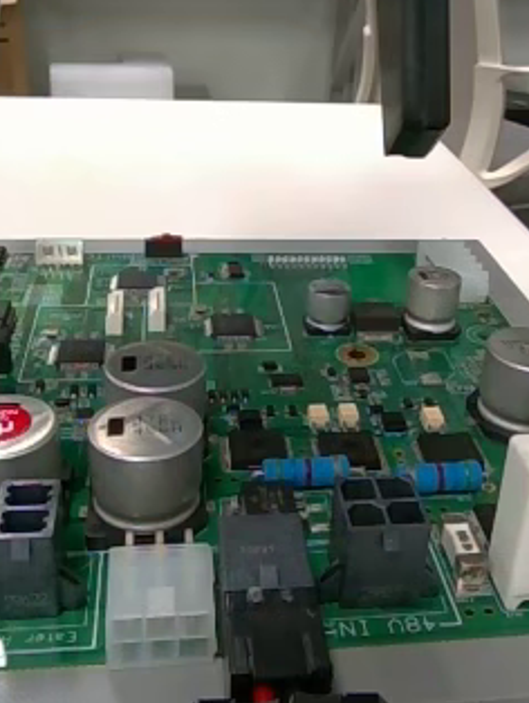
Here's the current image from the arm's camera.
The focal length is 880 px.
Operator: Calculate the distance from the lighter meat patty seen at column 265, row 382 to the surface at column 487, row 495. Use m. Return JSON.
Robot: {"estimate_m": null}
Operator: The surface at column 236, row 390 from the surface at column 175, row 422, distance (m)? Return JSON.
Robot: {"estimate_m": 0.040}
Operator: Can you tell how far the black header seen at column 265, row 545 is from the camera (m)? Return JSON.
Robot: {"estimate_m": 0.122}
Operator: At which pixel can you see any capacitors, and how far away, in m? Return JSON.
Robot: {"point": [140, 453], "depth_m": 0.135}
